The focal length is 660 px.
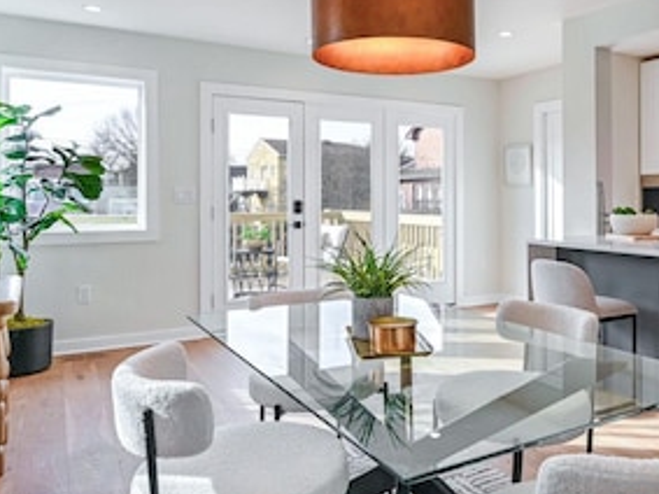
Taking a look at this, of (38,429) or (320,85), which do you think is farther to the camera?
(320,85)

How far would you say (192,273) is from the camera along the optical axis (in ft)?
17.9

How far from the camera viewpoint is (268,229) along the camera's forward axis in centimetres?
569

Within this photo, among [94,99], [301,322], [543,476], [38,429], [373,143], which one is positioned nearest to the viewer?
[543,476]

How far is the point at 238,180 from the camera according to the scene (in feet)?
18.2

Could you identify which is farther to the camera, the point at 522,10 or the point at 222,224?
the point at 222,224

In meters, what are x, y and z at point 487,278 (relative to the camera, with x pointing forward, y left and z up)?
(6.77, -1.68, -0.31)

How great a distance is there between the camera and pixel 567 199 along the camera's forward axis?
14.9 feet

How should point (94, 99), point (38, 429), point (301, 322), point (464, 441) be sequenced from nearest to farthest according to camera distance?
point (464, 441) → point (301, 322) → point (38, 429) → point (94, 99)

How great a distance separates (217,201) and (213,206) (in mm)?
53

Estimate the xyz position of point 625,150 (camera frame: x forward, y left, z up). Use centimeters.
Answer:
(450, -216, 70)

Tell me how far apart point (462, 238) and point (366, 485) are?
4.90m

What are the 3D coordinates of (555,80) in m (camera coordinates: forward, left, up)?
(5.90, -2.17, 1.59)

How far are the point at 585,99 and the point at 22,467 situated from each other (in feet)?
12.5

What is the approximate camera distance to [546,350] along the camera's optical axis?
209cm

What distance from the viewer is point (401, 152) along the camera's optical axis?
6207 mm

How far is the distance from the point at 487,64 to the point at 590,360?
14.8ft

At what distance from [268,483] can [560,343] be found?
1049 mm

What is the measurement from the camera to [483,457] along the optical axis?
4.34ft

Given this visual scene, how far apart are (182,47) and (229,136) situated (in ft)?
2.56

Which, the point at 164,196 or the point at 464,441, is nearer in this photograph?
the point at 464,441

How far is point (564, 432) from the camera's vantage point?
1.41 metres

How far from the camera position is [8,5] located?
4.53 metres
